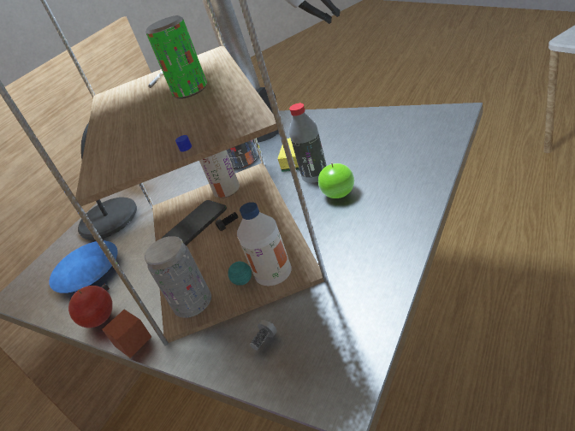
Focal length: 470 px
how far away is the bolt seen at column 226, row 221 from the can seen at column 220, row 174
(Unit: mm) 122mm
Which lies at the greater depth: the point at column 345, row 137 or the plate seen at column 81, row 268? The point at column 345, row 137
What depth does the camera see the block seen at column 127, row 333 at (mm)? 777mm
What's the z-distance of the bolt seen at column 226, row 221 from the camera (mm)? 995mm
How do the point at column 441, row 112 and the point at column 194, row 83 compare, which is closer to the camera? The point at column 194, row 83
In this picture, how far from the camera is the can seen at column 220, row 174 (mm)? 1058mm
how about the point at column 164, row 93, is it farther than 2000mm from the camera No
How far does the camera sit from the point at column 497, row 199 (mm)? 1880mm
